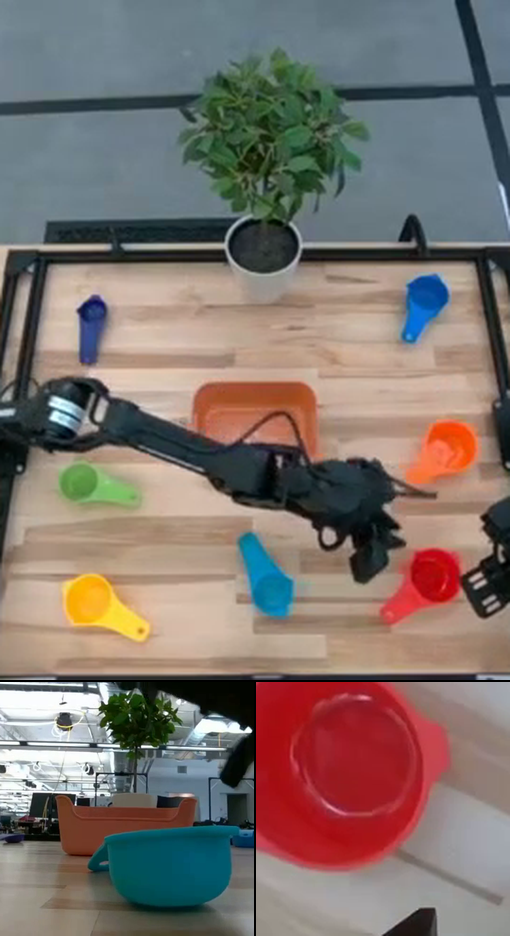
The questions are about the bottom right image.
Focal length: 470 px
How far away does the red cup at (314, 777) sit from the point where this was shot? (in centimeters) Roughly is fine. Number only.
23

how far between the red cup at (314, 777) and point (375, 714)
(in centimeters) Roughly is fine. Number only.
4

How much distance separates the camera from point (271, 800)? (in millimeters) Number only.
208

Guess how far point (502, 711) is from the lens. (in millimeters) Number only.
208

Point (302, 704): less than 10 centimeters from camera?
nope

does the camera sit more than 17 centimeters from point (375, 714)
yep

